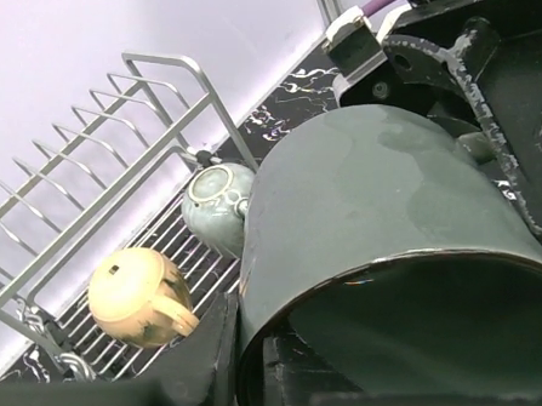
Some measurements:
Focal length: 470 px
### Ranking the objects by how close they appear to the image's bottom edge, closest first, does the beige cup at pixel (140, 298) rank above the mug at pixel (215, 201)?
yes

### If the picture stays fixed, which way must the frame move to put the beige cup at pixel (140, 298) in the centre, right or left?
left

### Which side border of the image, left or right, has less space between it and the beige cup at pixel (140, 298)?
left

